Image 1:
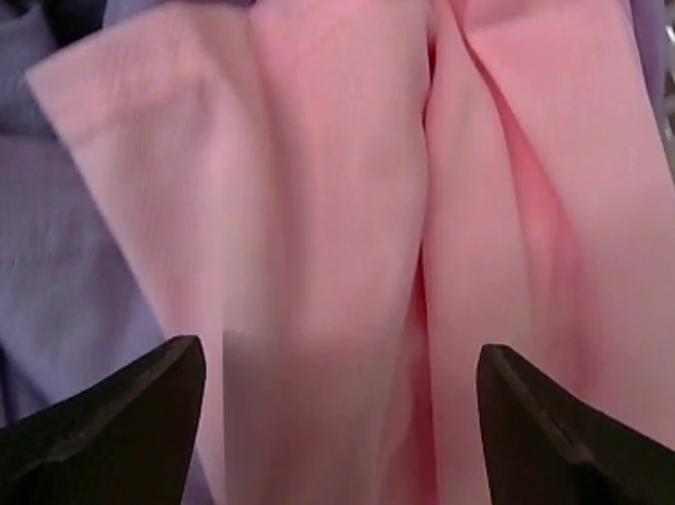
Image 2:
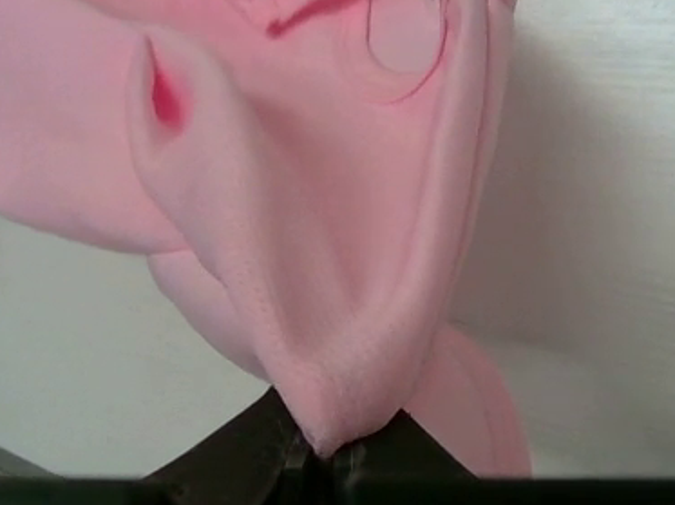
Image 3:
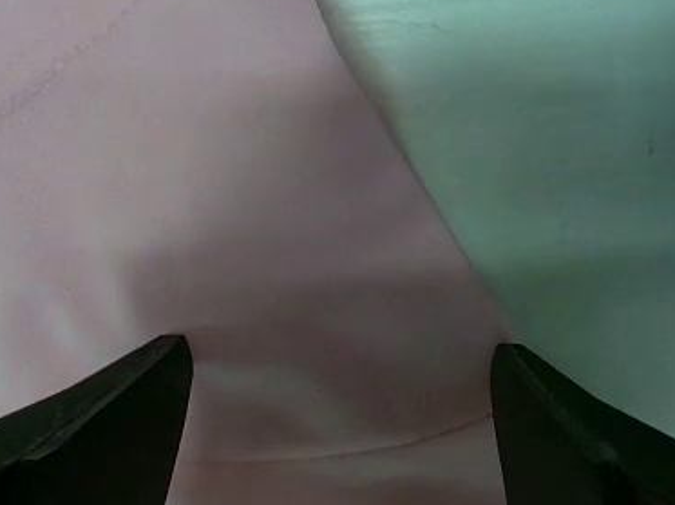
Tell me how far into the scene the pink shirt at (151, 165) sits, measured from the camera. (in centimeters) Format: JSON {"value_cm": 15.0}
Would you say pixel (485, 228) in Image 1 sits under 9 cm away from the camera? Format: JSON {"value": false}
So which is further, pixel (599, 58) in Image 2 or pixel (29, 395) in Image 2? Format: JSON {"value": "pixel (29, 395) in Image 2"}
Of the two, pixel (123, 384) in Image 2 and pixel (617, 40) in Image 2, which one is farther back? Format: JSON {"value": "pixel (123, 384) in Image 2"}
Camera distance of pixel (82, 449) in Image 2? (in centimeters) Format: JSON {"value_cm": 43.2}
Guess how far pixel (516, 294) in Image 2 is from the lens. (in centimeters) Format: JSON {"value_cm": 29.4}
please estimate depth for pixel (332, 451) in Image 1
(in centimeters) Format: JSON {"value_cm": 16.4}
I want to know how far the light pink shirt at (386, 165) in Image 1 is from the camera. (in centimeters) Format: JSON {"value_cm": 16.4}
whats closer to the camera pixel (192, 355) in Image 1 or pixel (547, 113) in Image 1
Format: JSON {"value": "pixel (192, 355) in Image 1"}
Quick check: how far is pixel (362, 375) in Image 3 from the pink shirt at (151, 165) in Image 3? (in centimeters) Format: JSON {"value_cm": 6.4}
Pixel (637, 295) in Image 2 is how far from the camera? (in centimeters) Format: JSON {"value_cm": 27.0}
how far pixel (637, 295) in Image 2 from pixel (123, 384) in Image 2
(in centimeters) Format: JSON {"value_cm": 28.5}
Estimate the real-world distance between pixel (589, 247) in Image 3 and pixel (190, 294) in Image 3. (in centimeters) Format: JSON {"value_cm": 8.5}
